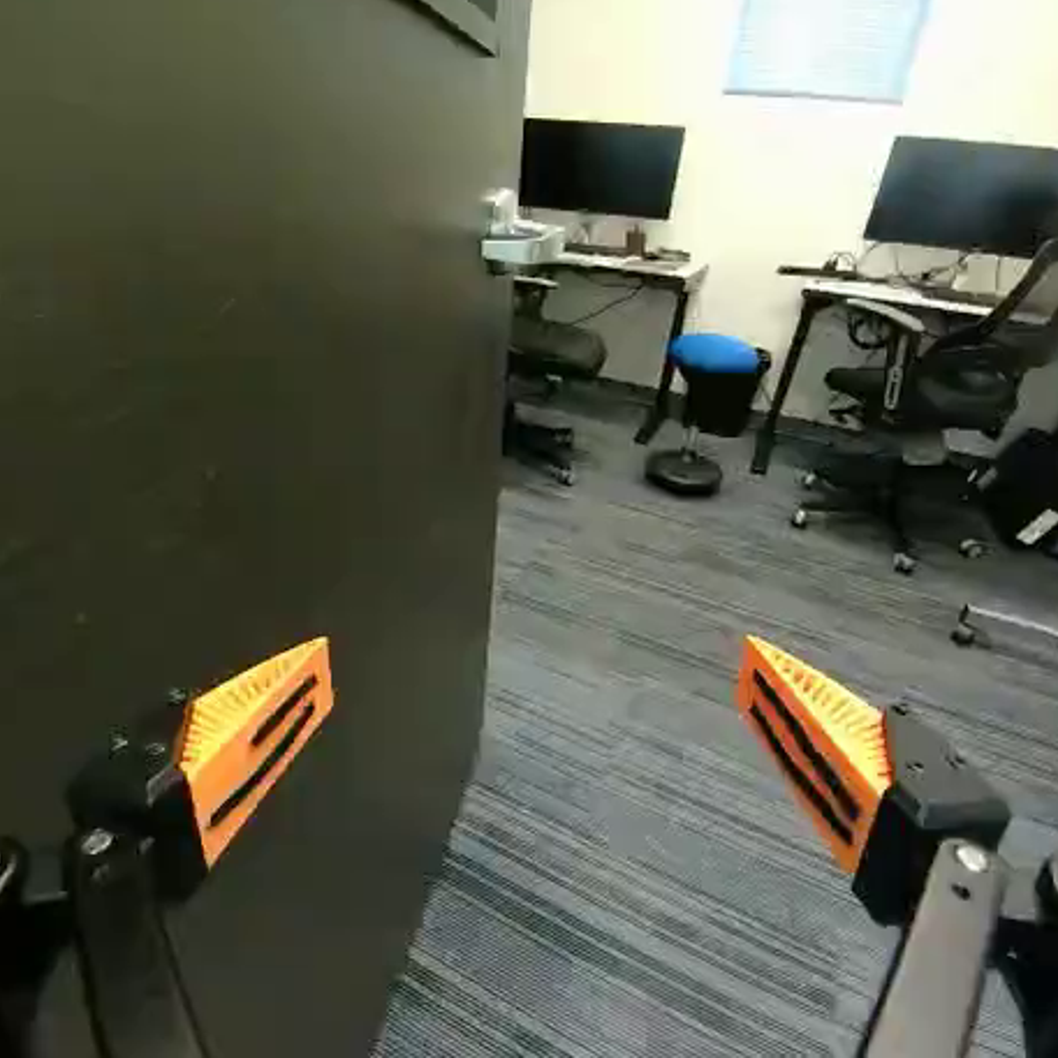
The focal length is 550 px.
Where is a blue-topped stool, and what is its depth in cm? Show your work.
Location: (721, 369)
Opposite edges: (668, 488), (726, 337)
Size in the image = √((726 − 668)² + (488 − 337)²) = 162 px
Real size ≈ 59.5 cm
Depth = focal length × real size / size in the image = 550 × 59.5 / 162 = 202.0 cm
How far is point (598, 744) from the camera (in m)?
1.24
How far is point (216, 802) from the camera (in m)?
0.13
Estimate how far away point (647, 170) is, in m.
2.46
